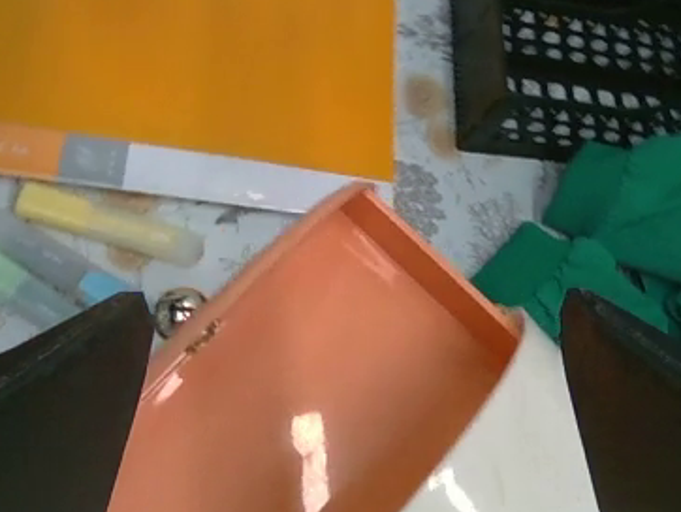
Operator: distance camera pixel [300, 464]
Answer in millimeters.
Robot: Depth: 295 mm.
Operator: Checking: how far is pixel [678, 168] from my camera right now, in millimeters?
Robot: I'd say 534 mm.
Operator: Camera-to-pixel [540, 166] range, in millimeters?
Robot: Around 588 mm.
